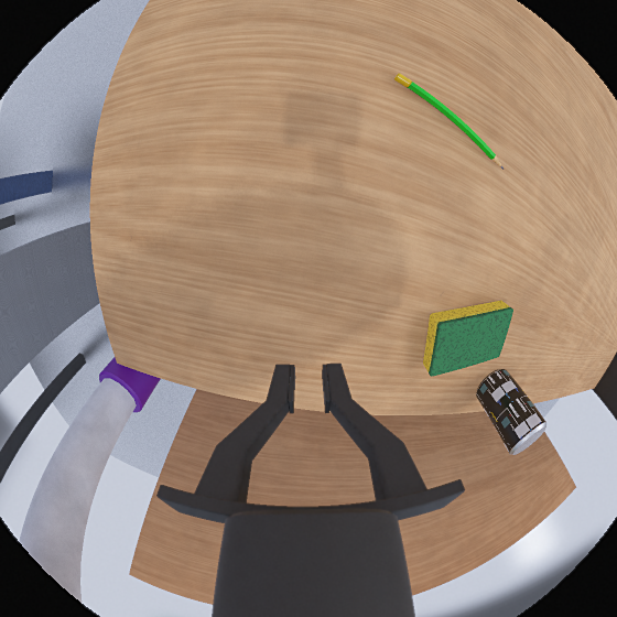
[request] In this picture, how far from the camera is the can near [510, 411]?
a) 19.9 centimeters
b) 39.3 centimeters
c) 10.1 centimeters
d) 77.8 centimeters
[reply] a) 19.9 centimeters
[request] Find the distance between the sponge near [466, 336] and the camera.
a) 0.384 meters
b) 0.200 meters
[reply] b) 0.200 meters
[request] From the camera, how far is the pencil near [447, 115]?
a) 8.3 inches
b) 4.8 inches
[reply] b) 4.8 inches
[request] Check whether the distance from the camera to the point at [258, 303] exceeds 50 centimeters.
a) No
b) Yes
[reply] a) No
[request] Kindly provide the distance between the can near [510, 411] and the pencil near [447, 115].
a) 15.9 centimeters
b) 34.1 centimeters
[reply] b) 34.1 centimeters
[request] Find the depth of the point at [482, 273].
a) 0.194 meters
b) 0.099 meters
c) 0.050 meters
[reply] a) 0.194 meters
